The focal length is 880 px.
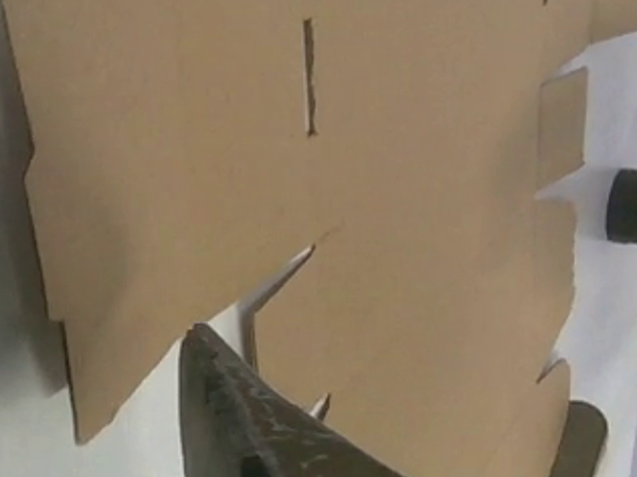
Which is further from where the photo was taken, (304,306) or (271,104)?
(304,306)

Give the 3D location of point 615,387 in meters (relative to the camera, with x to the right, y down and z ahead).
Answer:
(0.175, 0.090, 0.586)

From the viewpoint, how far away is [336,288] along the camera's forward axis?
0.818ft

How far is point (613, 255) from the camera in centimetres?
52.4

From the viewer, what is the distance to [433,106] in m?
0.286

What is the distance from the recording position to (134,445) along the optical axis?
7.23 inches

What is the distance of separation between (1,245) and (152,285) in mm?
41

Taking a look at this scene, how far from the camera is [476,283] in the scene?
0.341m

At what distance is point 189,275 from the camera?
18.8 centimetres

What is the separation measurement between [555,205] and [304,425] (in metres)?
0.328

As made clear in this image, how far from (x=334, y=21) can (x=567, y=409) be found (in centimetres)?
30.4

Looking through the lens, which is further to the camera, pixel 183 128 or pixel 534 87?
pixel 534 87

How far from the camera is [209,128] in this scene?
0.610ft

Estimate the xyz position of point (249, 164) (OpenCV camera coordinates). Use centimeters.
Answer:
(-1.6, -1.7, 20.2)

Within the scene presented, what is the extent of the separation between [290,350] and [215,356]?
111mm

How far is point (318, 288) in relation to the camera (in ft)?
0.788

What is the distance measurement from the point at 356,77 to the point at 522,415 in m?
0.227

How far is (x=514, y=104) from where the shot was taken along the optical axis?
1.137 ft

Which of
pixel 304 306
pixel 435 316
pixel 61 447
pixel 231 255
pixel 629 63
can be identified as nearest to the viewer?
pixel 61 447

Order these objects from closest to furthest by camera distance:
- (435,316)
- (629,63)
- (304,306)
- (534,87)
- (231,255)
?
1. (231,255)
2. (304,306)
3. (435,316)
4. (534,87)
5. (629,63)

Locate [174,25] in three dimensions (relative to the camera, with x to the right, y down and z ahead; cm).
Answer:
(-2.8, -4.2, 17.0)

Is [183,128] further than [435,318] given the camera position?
No

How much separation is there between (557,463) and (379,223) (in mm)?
240
